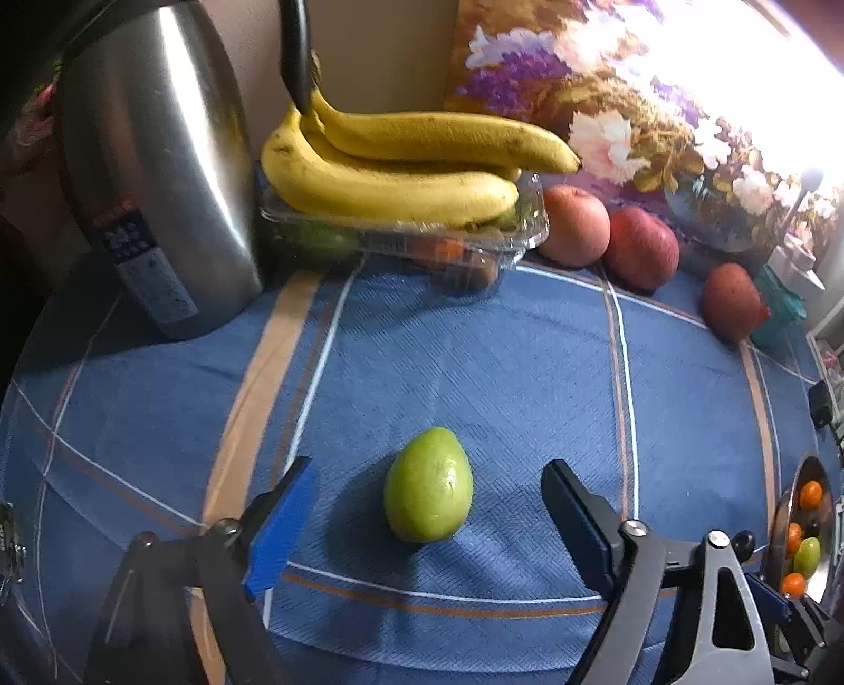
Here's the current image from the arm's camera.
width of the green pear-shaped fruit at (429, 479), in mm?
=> My estimate is 38 mm.
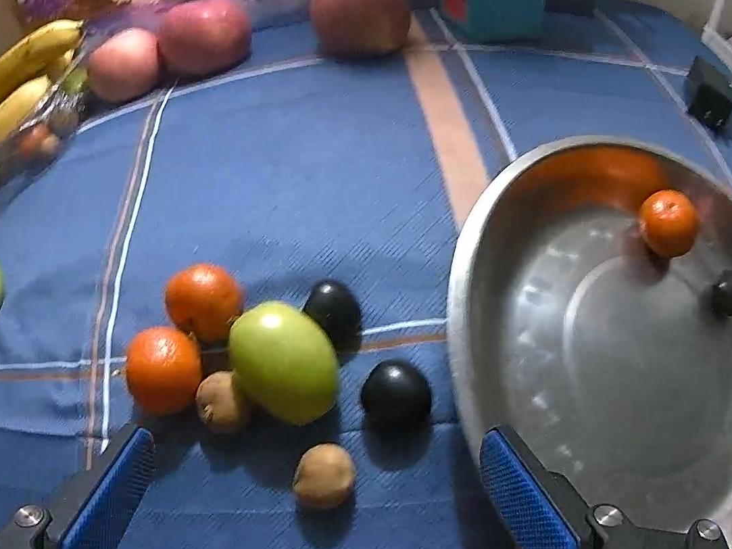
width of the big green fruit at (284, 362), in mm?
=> My estimate is 51 mm.
